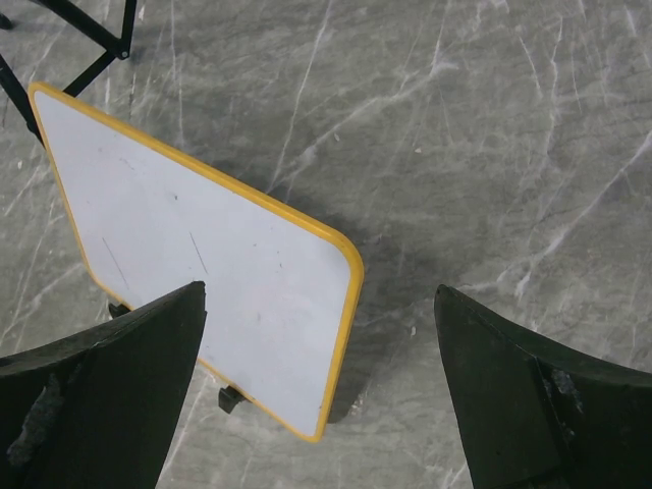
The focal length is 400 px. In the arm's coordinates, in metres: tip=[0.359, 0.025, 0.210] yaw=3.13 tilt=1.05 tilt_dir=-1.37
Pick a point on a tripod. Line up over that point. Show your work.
Tripod: at (116, 46)
Where the gripper would land: (412, 295)
Offset right in the image ≈ -0.311 m
Offset up in the image ≈ 0.271 m
Image right, in the arm's axes = (cos(yaw), sin(yaw)) = (cos(3.13), sin(3.13)) = (-1.000, 0.012)
Image up, in the arm's axes = (-sin(yaw), cos(yaw)) = (-0.012, -1.000)
Move = offset right · image right + offset up · image up = -0.311 · (-1.000, 0.012) + 0.271 · (-0.012, -1.000) = (0.308, -0.275) m
Goal = tip + move = (0.359, 0.025) + (0.308, -0.275) = (0.667, -0.250) m
Length of the move = √(0.308² + (-0.275)²) = 0.413 m
Lined up already (within 0.02 m)? 0.413 ≥ 0.02, so no
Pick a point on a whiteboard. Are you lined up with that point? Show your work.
Whiteboard: at (161, 221)
Where the gripper would land: (412, 295)
Offset right in the image ≈ -0.156 m
Offset up in the image ≈ 0.051 m
Image right, in the arm's axes = (cos(yaw), sin(yaw)) = (cos(3.13), sin(3.13)) = (-1.000, 0.012)
Image up, in the arm's axes = (-sin(yaw), cos(yaw)) = (-0.012, -1.000)
Move = offset right · image right + offset up · image up = -0.156 · (-1.000, 0.012) + 0.051 · (-0.012, -1.000) = (0.155, -0.053) m
Goal = tip + move = (0.359, 0.025) + (0.155, -0.053) = (0.514, -0.028) m
Length of the move = √(0.155² + (-0.053)²) = 0.164 m
Lined up (within 0.02 m)? 0.164 ≥ 0.02, so no
